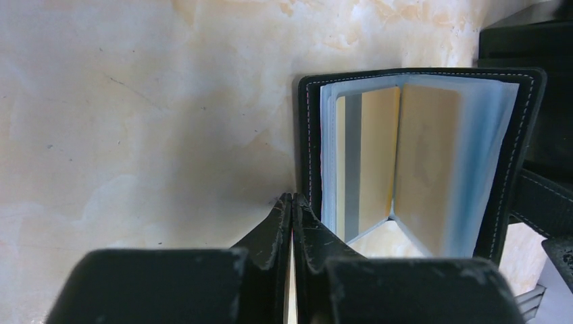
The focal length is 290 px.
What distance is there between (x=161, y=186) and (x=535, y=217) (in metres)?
0.15

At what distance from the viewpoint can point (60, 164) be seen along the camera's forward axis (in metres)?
0.09

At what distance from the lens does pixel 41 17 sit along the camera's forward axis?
8.4 centimetres

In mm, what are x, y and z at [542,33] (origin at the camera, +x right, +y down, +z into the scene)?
(165, -85, 190)

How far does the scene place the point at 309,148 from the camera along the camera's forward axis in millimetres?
143

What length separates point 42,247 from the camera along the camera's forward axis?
97mm

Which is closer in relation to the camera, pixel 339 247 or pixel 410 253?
pixel 339 247

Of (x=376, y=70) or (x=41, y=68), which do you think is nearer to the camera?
(x=41, y=68)

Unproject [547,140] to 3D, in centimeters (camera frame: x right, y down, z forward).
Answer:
(18.9, -1.6, 21.2)

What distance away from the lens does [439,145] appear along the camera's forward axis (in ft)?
0.47

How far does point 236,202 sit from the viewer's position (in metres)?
0.14

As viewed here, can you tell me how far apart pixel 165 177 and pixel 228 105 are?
0.04 metres

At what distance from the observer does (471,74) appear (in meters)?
0.14

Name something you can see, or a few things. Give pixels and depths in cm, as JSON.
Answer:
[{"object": "card holder", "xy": [486, 149], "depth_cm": 12.6}]

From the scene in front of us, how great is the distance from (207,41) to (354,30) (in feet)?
0.26

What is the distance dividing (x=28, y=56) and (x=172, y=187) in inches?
2.37

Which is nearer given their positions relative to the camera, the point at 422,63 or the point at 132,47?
the point at 132,47

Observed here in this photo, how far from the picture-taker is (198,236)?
5.09 inches
